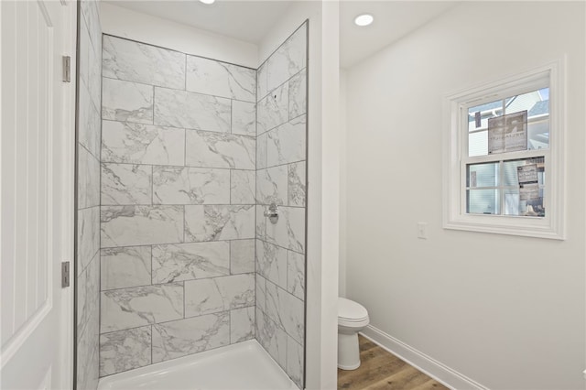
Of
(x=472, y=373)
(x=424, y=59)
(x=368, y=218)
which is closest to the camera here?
(x=472, y=373)

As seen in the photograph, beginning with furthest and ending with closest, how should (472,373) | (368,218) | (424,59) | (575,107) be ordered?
(368,218), (424,59), (472,373), (575,107)

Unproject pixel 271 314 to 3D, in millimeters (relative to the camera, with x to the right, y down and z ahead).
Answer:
(-170, 942, 2303)

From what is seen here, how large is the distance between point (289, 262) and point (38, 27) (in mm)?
1694

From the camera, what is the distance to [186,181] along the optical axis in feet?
7.61

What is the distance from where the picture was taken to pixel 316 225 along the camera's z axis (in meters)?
1.77

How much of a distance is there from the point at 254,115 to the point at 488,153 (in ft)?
6.10

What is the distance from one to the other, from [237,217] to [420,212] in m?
1.53

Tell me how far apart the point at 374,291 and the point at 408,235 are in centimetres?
68

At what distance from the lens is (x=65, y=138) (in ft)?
3.57

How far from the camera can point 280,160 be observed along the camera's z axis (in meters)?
2.18

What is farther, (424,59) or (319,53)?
(424,59)

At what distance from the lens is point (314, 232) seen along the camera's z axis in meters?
1.79

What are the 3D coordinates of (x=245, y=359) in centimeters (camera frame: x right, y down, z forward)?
(-38, 133, 236)

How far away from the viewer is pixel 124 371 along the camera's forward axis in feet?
6.91

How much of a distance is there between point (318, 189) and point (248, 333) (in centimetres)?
157

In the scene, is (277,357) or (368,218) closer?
(277,357)

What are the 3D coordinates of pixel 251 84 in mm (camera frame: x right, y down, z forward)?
(-369, -976, 2584)

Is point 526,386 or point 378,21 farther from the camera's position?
point 378,21

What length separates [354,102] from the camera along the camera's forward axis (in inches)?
120

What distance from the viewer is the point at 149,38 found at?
7.25 ft

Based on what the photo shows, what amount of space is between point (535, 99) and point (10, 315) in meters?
2.61

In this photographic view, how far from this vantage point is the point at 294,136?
2.01 metres
